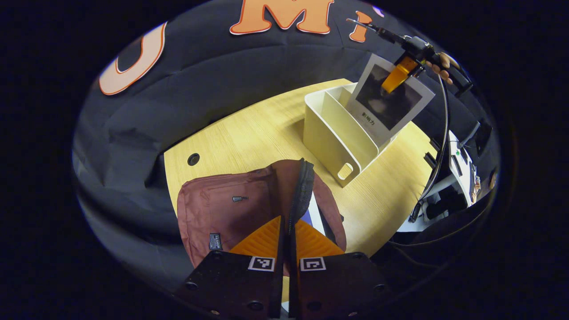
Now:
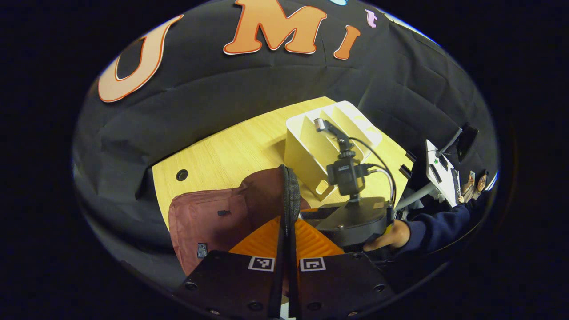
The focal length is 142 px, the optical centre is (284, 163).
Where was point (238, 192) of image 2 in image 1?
[255, 179]
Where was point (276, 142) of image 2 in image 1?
[294, 122]
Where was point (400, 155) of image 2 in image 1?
[425, 143]
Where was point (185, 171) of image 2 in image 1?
[196, 155]
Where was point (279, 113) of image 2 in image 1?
[297, 93]
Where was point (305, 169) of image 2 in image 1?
[326, 151]
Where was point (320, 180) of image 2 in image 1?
[343, 163]
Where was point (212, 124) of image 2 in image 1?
[225, 106]
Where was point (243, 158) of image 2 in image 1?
[258, 140]
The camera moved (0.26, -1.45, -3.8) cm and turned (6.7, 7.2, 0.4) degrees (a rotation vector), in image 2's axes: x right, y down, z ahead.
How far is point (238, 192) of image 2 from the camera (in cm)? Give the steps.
Same point in image 1: (255, 179)
Lens distortion: too large to triangulate
Depth by eye ≈ 36.2 cm
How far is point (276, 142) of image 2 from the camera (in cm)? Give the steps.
Same point in image 1: (294, 122)
Lens distortion: too large to triangulate
Depth by eye ≈ 59.0 cm
